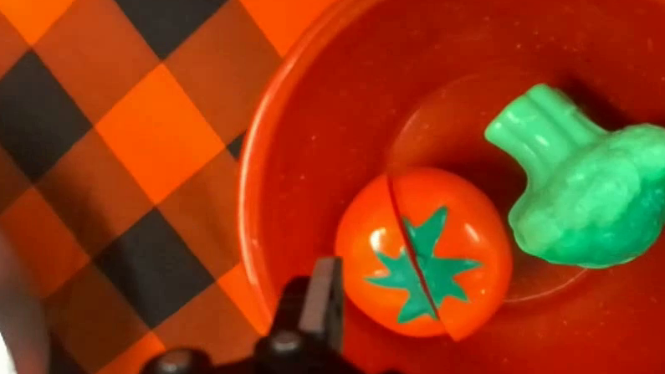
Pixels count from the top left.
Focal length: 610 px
Sliding the green broccoli away from the red toy tomato at [421, 245]? Push it right or left, as the camera sees it?
Right

If a robot wrongly reported which side of the red toy tomato at [421, 245] the green broccoli is on, what did it report, right or left?
Left

If the image centre were the origin and the x-axis pointed left, would the orange bowl at [506, 13]'s x value be positive or negative?
Negative

